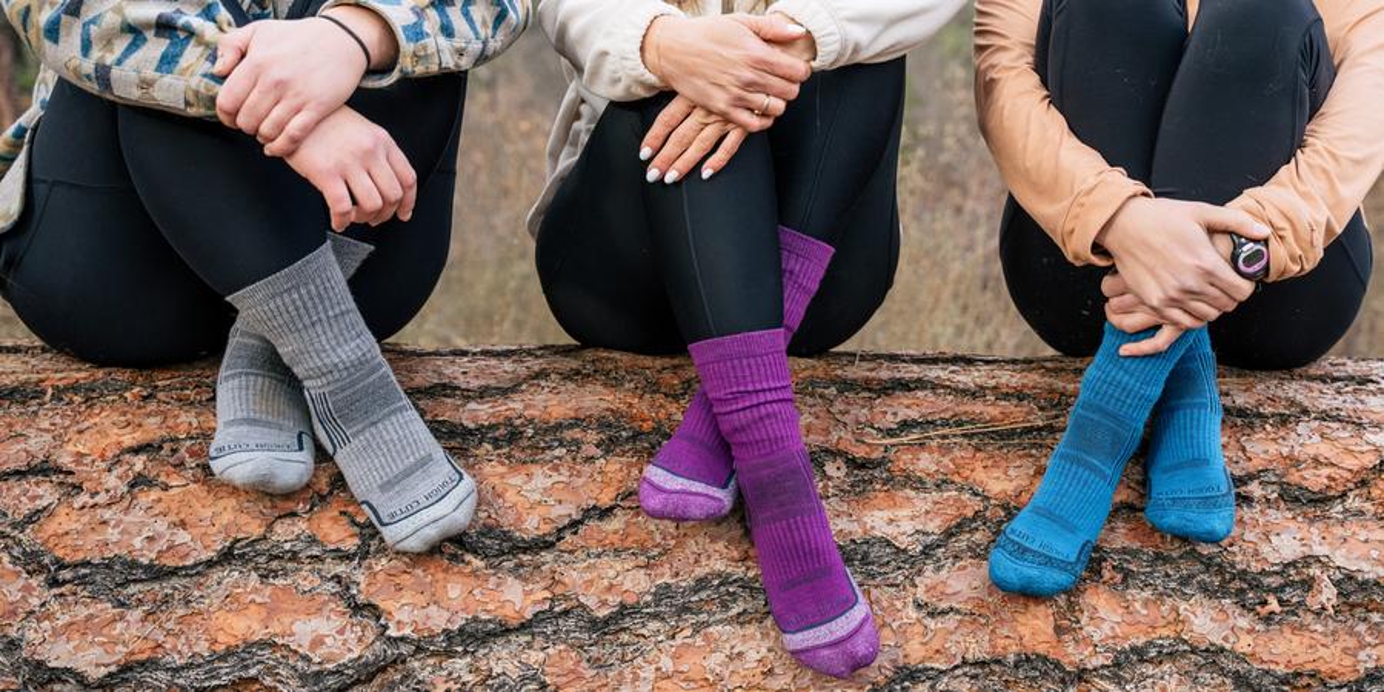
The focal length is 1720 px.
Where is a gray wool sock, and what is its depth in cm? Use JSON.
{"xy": [360, 405], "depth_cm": 166.3}
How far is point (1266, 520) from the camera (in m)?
1.746
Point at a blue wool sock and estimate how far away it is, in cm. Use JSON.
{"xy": [1083, 471], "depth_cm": 171.1}
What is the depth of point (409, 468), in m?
1.662
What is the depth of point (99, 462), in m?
1.718
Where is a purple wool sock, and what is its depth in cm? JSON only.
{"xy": [785, 505], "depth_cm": 162.5}
